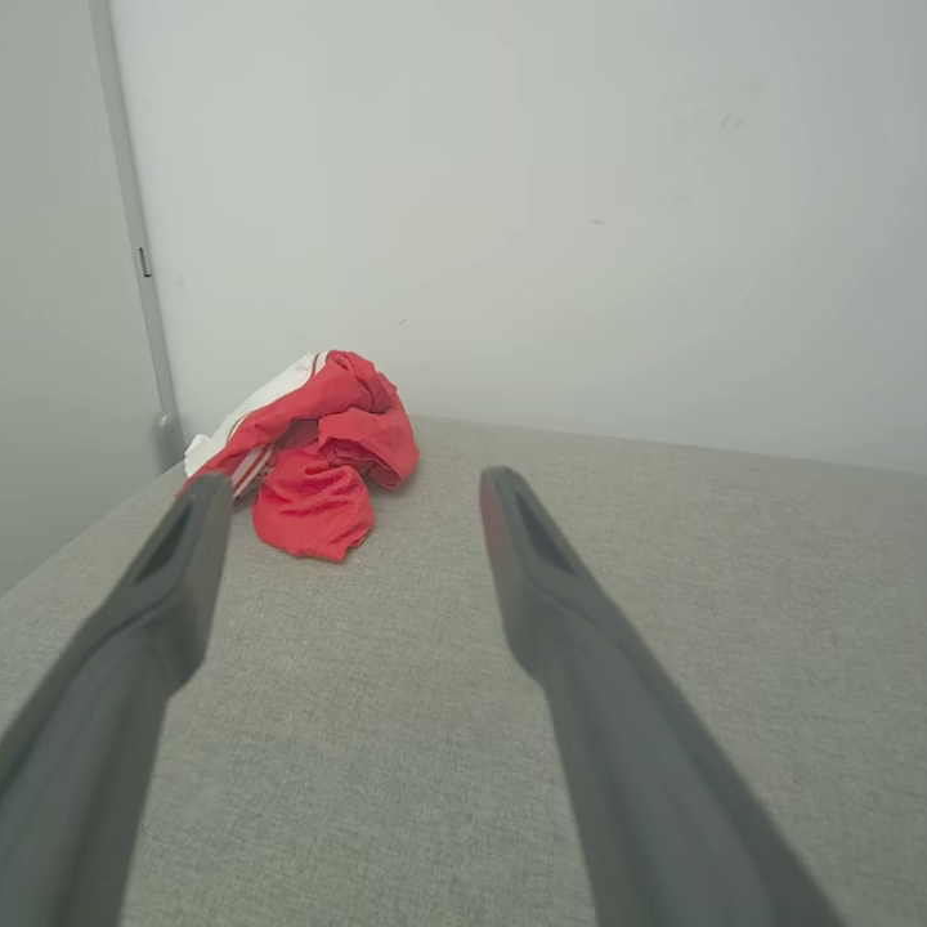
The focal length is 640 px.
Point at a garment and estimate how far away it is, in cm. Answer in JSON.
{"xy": [322, 442], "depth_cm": 40.1}
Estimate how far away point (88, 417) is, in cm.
74.2
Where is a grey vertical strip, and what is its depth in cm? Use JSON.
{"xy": [168, 429], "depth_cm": 88.5}
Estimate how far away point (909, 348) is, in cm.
59.9
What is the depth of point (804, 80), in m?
0.537
